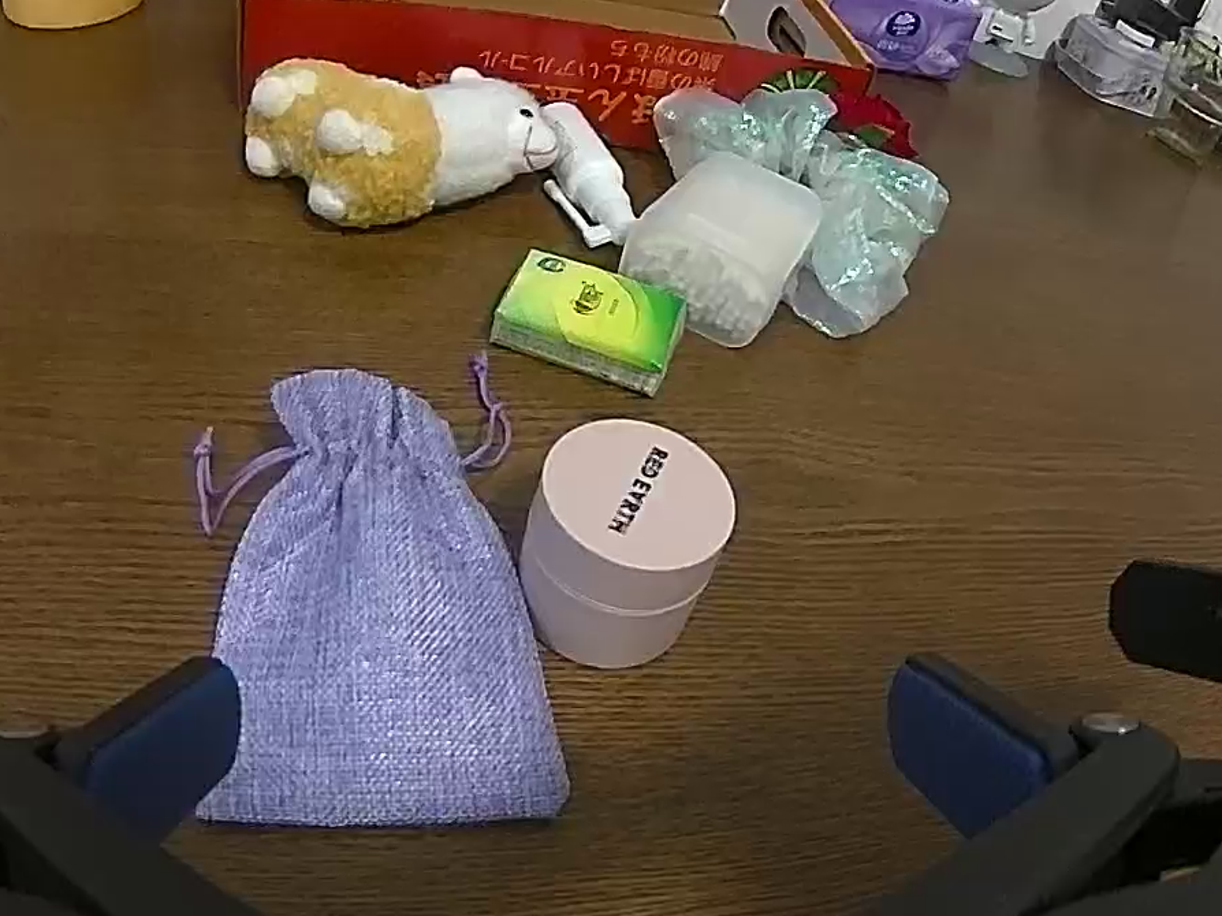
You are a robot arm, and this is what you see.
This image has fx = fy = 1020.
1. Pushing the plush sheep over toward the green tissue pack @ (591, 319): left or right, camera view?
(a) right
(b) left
(a)
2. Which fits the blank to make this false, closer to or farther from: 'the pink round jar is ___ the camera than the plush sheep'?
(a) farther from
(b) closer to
(a)
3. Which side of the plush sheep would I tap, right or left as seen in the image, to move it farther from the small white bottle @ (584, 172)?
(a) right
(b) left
(a)
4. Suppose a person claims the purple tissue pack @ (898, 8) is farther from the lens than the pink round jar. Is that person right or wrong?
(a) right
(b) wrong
(a)
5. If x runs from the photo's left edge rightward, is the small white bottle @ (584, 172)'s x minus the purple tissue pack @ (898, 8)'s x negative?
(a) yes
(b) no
(a)
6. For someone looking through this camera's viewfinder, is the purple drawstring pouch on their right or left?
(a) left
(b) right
(a)
